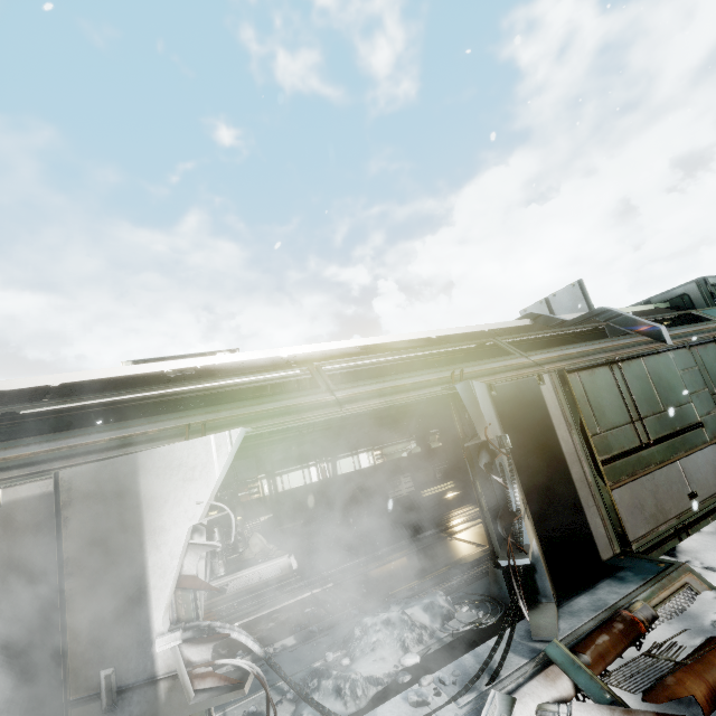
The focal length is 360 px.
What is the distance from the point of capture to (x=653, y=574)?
4.35 meters

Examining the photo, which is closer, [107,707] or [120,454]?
[107,707]

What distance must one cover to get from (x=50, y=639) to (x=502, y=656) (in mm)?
3872

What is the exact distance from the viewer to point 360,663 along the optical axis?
389 centimetres

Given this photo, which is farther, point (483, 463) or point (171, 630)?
point (483, 463)

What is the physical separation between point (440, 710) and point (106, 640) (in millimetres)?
2769

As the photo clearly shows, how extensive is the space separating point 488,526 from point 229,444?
11.9 ft

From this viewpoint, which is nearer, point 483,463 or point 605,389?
point 483,463

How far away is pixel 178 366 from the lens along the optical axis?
6.46 meters

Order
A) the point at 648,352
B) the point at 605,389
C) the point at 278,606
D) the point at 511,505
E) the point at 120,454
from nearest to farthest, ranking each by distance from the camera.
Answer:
the point at 120,454 → the point at 511,505 → the point at 605,389 → the point at 648,352 → the point at 278,606

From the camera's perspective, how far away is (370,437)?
1302 cm

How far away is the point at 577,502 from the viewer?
16.6 ft

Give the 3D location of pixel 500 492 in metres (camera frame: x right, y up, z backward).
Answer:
(1.83, -1.73, -4.59)

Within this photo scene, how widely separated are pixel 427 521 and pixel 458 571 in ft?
11.9

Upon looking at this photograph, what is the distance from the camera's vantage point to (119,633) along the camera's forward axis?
8.58 ft

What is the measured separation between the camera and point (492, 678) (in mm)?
3277

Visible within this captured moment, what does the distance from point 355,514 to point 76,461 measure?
32.9 feet

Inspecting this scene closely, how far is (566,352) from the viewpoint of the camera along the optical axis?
650 centimetres

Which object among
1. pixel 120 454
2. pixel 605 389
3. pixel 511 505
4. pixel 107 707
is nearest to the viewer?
pixel 107 707

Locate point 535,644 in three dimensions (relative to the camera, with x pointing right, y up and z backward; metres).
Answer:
(1.80, -2.91, -3.62)

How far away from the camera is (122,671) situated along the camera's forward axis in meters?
2.56

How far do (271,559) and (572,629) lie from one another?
7.39 meters

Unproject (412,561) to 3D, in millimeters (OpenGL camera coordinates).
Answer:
(1208, -4520, -7969)
